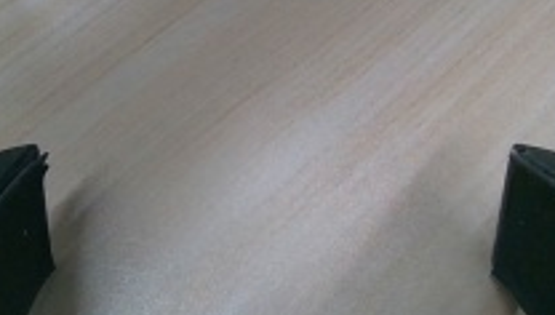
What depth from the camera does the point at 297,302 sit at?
101 mm

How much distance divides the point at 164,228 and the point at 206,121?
0.024 meters

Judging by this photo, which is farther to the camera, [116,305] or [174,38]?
[174,38]

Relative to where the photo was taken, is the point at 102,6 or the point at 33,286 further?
the point at 102,6

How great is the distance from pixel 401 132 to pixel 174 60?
0.049m

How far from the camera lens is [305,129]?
11.6cm

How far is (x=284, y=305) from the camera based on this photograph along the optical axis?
0.100 meters

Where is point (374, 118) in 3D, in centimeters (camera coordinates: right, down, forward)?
(1.9, -0.8, 11.9)

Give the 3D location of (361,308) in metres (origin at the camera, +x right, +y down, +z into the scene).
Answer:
(0.014, 0.026, 0.101)

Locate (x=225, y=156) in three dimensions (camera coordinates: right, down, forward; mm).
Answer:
(-10, 0, 112)

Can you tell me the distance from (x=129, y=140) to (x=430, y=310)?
6.3 centimetres

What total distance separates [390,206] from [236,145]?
0.031 m

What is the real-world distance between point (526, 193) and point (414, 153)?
0.033 m

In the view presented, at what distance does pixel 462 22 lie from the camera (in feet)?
0.434

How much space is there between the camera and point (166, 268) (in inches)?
3.97

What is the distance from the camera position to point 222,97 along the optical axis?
0.118 m

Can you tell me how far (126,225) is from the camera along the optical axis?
104 mm

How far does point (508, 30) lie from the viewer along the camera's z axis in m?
0.133

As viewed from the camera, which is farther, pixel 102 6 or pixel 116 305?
pixel 102 6

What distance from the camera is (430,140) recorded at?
11.8cm
